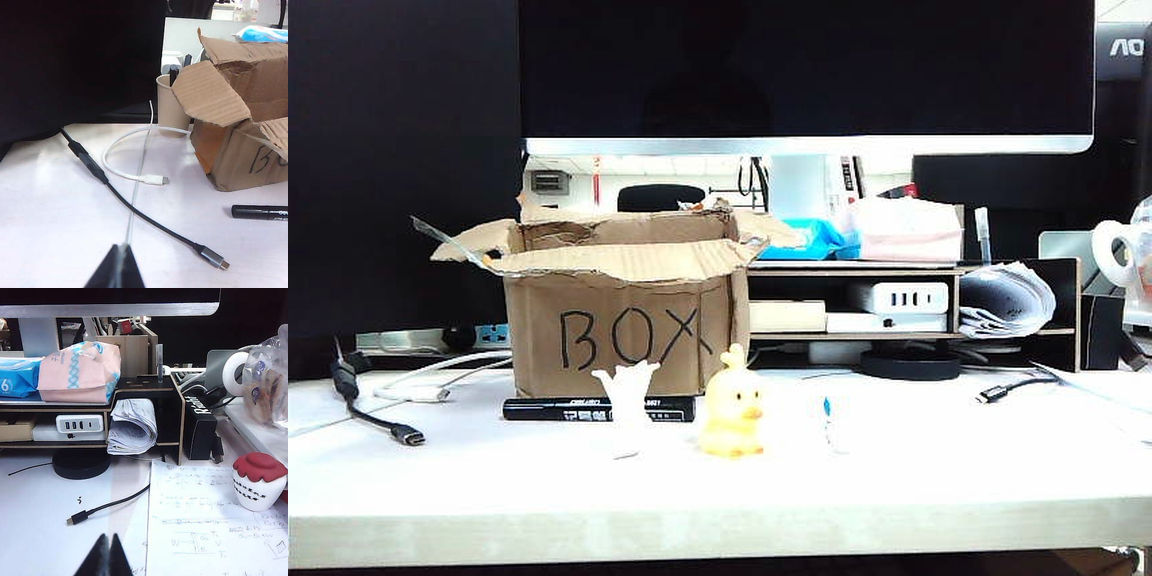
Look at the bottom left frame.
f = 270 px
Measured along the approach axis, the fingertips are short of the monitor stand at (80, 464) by 11.5 in.
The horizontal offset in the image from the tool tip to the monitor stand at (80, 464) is 3.5 in to the left.
